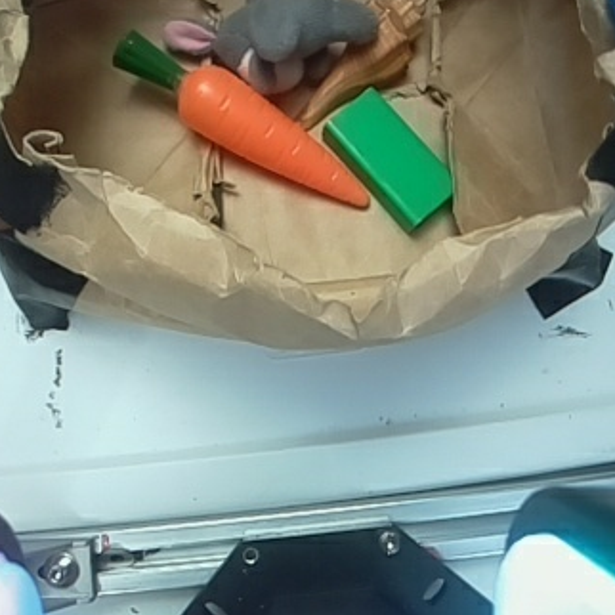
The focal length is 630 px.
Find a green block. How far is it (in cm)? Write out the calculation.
Position in the image: (392, 157)
Edges: (344, 106), (437, 212)
Apparent size = sqrt((437 - 344)^2 + (212 - 106)^2) = 141 px
Physical size ≈ 6.2 cm
Distance = focal length * physical size / apparent size = 630 * 6.2 / 141 = 27.7 cm
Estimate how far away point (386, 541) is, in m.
0.265
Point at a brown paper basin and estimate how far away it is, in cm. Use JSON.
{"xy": [241, 289], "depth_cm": 16.5}
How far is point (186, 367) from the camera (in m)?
0.288
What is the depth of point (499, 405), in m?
0.280
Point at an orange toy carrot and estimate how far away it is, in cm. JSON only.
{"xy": [264, 128], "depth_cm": 26.9}
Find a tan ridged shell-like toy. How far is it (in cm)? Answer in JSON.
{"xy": [367, 58], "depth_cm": 27.6}
